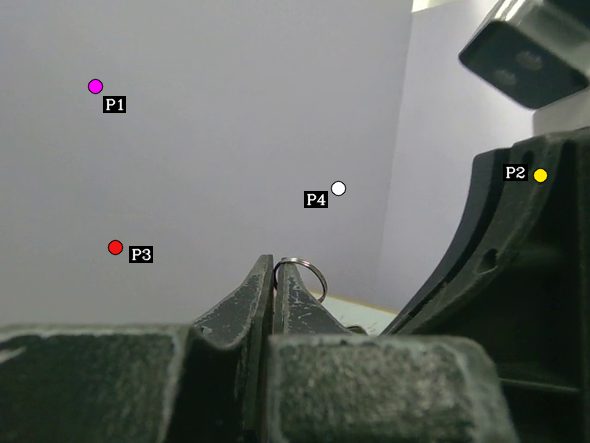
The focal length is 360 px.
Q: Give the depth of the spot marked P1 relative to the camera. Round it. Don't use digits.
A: Twenty-three inches.
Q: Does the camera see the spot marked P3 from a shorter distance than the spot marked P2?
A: No.
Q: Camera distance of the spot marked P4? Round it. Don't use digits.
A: Thirty-five inches.
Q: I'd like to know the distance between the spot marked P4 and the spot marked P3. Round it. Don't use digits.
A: Twenty inches.
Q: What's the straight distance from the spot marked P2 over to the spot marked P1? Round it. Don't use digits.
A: Twenty-five inches.
